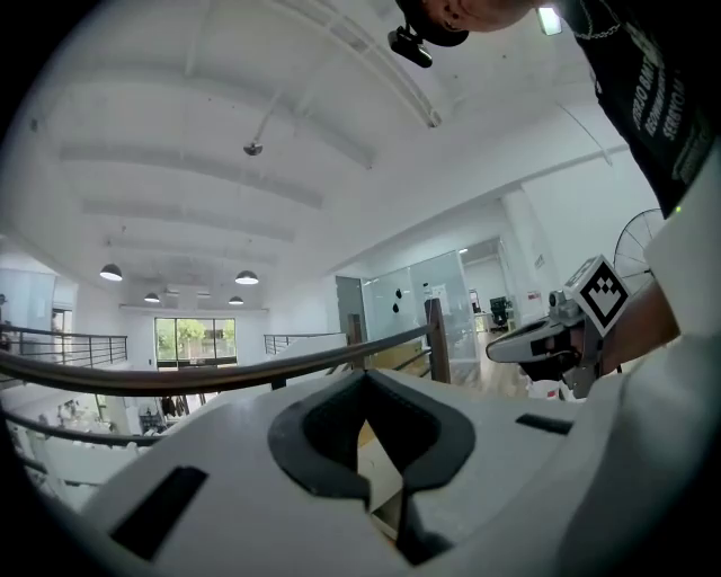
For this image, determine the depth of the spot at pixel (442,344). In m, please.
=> 1.746 m or so.
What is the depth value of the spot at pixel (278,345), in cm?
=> Close to 537.0 cm.
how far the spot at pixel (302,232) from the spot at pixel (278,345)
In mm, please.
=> Roughly 3867 mm.
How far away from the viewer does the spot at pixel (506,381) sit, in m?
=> Around 1.831 m.
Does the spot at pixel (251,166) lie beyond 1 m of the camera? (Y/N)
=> Y
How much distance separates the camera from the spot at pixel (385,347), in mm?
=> Close to 1075 mm.
